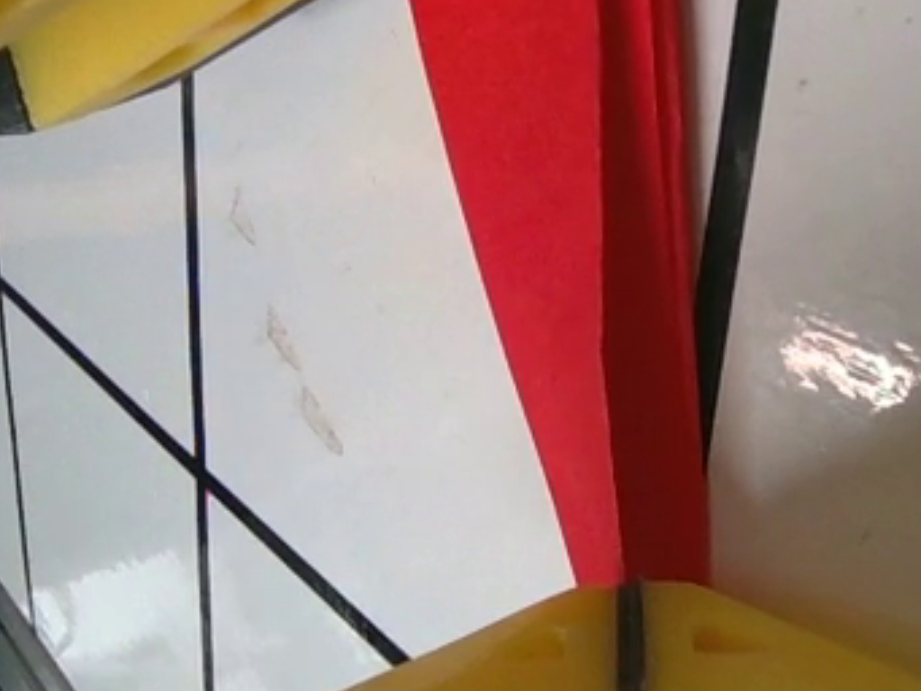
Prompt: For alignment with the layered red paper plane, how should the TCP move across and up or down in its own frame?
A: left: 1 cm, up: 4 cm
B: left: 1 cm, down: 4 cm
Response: A

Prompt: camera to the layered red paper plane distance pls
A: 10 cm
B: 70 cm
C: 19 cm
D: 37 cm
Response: A

